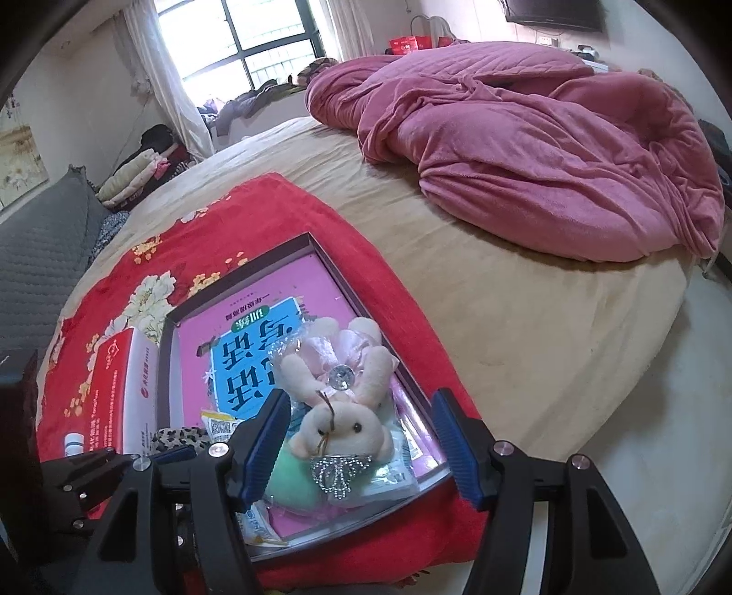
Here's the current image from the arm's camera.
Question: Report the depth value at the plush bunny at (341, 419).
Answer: 13.8 centimeters

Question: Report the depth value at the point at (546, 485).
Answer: 5.9 centimeters

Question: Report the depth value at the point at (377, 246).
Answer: 32.9 centimeters

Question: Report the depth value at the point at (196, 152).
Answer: 173.1 centimeters

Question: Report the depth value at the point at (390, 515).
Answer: 15.2 centimeters

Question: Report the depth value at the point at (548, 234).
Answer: 24.2 centimeters

